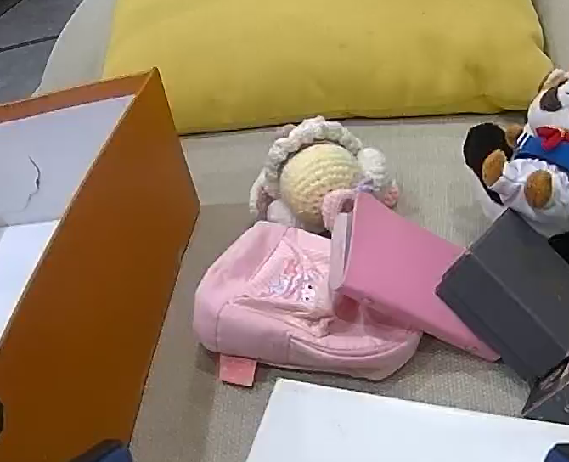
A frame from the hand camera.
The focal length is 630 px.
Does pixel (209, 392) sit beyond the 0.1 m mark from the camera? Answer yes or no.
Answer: Yes
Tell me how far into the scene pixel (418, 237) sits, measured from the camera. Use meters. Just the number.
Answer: 0.319
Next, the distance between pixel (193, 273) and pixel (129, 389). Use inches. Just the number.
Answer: 4.2
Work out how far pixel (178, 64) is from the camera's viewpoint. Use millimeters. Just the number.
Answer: 568
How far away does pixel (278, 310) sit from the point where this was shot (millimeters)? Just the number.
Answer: 306
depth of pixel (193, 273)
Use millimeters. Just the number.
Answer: 402
